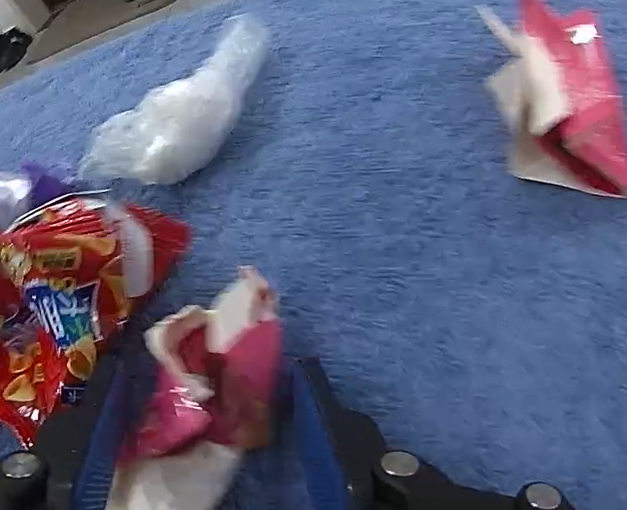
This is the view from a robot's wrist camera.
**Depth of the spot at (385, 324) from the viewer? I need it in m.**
Maybe 0.134 metres.

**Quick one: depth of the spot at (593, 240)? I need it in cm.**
Estimated at 12.7 centimetres.

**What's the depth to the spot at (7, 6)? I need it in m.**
About 1.745 metres from the camera.

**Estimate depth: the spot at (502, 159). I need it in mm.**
151 millimetres or so.

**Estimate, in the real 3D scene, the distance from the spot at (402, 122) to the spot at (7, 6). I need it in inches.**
Around 93.4 inches, point to point.

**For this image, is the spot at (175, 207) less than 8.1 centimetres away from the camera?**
No

